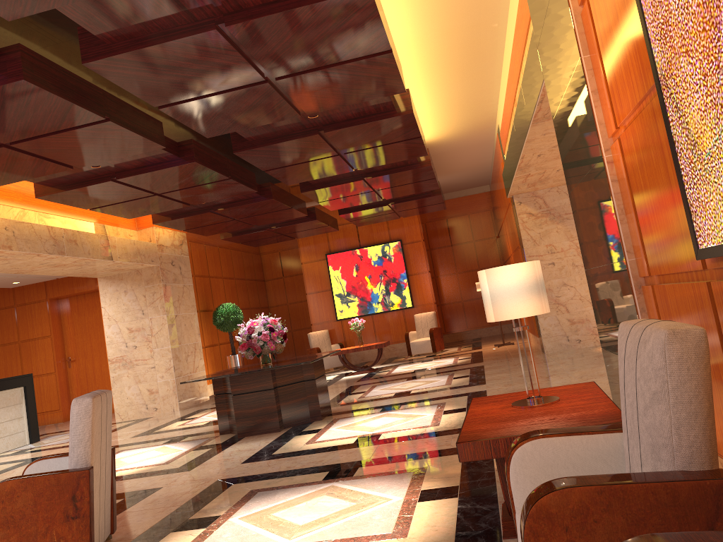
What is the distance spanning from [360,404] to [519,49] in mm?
4825

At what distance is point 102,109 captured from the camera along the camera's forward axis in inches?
222

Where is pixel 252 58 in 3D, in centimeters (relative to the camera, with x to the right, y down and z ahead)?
(-87, -150, 501)

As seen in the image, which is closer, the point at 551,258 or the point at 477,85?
the point at 477,85

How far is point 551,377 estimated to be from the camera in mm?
7756

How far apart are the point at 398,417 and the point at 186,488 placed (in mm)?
2467

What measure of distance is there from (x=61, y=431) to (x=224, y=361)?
3981 mm

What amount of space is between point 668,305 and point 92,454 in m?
3.20

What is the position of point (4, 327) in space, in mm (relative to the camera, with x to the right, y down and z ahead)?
(-7878, 1807, 13809)

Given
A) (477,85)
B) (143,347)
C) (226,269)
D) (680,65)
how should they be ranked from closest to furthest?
(680,65) → (477,85) → (143,347) → (226,269)

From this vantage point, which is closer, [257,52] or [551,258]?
[257,52]

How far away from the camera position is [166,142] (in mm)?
7241

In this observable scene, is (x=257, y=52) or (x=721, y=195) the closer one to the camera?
(x=721, y=195)

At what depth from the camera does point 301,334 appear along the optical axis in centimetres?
1831

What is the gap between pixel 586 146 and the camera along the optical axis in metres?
3.90

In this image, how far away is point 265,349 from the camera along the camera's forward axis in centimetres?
776

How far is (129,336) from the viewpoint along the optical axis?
11830 millimetres

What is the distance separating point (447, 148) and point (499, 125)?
6.40 feet

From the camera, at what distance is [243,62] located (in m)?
4.98

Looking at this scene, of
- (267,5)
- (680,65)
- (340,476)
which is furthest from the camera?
(340,476)

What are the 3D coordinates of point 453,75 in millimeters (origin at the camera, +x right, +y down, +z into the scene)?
(1269, -2354, 8618)

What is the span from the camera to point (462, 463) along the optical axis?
4.42m

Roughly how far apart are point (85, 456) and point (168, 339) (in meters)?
8.41
